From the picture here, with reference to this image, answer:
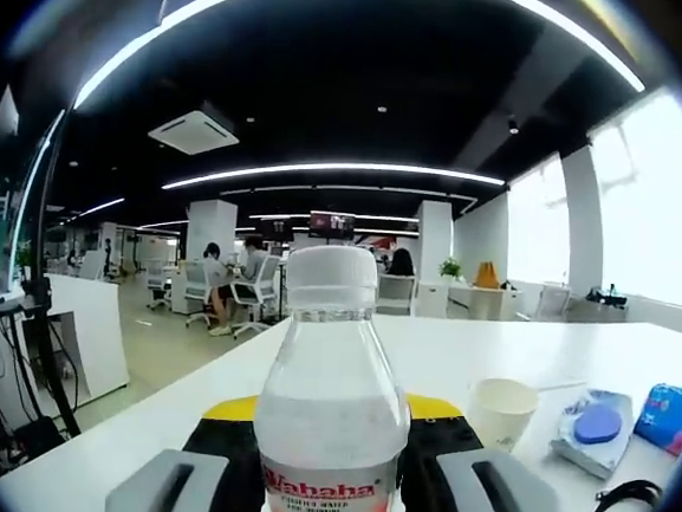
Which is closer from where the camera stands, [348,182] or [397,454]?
[397,454]

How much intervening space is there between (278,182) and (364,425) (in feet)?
18.014

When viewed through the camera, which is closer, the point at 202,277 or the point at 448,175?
the point at 202,277

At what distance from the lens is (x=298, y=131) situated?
3309 millimetres

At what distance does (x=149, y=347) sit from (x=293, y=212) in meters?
4.196

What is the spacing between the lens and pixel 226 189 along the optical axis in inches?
201.46

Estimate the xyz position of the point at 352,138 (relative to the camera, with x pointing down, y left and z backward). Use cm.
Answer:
(-175.3, -17.5, -348.1)

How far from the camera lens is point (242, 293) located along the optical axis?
2819 mm

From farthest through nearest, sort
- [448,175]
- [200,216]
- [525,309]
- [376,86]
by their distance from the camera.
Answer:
[200,216], [448,175], [525,309], [376,86]

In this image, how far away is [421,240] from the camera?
523.3cm

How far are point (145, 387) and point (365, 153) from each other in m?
4.143

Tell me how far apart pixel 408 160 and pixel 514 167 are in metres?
1.952

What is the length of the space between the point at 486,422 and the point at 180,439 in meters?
0.303

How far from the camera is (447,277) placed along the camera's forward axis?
3.640m

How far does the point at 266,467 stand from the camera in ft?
0.200

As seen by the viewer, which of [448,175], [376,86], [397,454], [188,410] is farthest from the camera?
[448,175]

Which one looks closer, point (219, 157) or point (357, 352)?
point (357, 352)

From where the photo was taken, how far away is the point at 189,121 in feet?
8.499

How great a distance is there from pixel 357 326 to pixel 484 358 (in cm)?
55.1

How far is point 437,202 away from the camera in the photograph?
5.354 metres

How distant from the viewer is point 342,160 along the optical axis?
13.632ft

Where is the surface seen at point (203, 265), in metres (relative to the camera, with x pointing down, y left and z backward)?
(0.090, 1.805, -2.980)

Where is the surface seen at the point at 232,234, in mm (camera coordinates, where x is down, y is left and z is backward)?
(-505, 2386, -5193)
